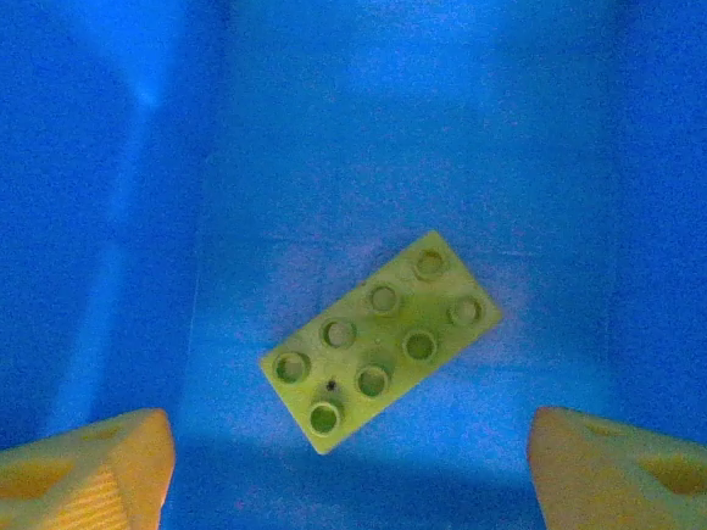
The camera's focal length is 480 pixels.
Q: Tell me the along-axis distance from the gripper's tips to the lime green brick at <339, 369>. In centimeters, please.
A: 3.5
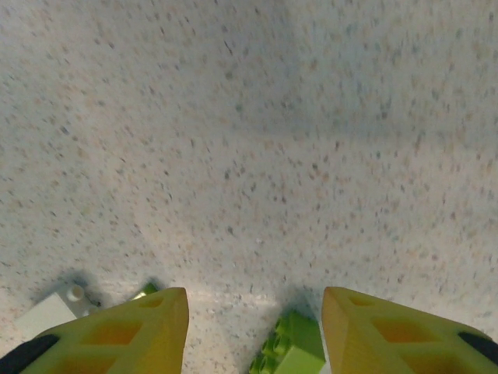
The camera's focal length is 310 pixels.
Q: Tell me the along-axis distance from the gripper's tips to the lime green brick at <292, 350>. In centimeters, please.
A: 3.2
